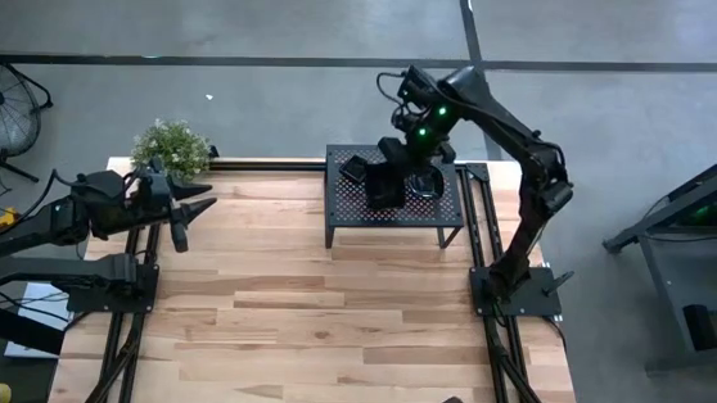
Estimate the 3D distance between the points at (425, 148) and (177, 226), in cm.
50.7
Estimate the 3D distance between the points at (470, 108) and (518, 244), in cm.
30.6
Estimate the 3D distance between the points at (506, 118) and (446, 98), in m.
0.107
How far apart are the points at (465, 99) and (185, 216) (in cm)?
52.5
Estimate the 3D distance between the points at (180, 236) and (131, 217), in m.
0.093
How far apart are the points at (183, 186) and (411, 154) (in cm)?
46.0
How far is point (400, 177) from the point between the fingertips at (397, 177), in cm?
1.8
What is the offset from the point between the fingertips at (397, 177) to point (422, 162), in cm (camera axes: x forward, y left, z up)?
-5.1, -4.1, 2.6
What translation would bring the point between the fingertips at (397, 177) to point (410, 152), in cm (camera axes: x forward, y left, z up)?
-7.5, -1.0, 4.4
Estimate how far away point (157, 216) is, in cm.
72.3
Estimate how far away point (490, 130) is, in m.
0.713
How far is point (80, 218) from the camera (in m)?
0.661
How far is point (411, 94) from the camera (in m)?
0.807
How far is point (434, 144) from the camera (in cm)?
82.4
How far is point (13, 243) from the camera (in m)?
0.689
